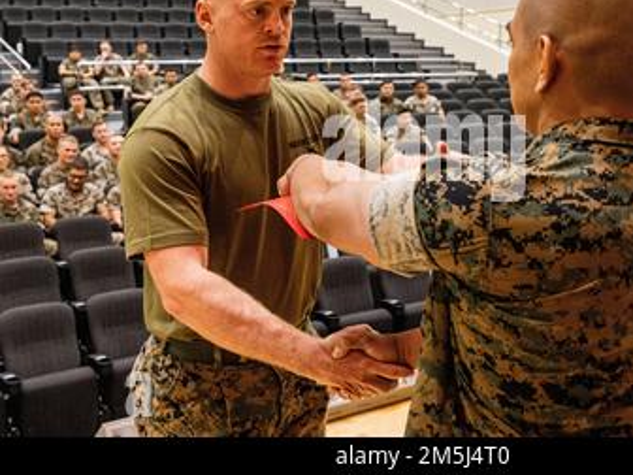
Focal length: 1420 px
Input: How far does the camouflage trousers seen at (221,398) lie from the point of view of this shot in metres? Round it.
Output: 2.5
